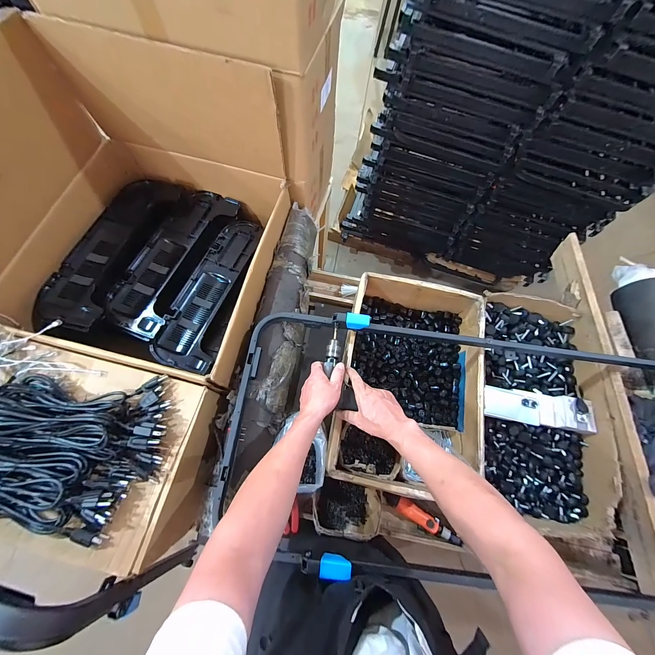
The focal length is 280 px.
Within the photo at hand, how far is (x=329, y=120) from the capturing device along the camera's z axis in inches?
33.24

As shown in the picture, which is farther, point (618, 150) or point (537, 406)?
point (618, 150)

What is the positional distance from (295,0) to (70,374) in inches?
32.00

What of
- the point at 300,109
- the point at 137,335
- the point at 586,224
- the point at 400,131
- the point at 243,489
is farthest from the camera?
the point at 586,224

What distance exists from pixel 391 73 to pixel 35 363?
131.4 centimetres

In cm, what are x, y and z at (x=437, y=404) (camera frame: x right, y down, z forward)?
(31.0, 21.8, 79.4)

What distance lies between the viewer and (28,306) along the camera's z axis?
72.7 centimetres

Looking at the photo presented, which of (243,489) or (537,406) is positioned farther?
(537,406)

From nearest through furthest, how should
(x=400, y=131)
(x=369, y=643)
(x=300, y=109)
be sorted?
(x=369, y=643) < (x=300, y=109) < (x=400, y=131)

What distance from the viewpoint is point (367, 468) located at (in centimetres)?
72.7

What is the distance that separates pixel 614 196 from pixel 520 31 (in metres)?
0.828

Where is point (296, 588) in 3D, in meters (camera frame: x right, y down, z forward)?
(-0.056, 0.464, 0.501)

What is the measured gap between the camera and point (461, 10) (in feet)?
2.631

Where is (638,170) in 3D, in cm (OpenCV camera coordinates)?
(124.7, -63.0, 113.1)

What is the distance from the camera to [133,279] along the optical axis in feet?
2.510

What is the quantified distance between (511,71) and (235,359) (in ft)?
3.928

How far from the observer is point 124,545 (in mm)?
504

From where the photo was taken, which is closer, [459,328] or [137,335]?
[137,335]

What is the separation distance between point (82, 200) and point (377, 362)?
92.9cm

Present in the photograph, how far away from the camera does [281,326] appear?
70.2 cm

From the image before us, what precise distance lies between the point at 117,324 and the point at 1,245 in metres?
0.318

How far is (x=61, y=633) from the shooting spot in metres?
0.416

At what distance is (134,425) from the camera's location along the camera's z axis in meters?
0.546
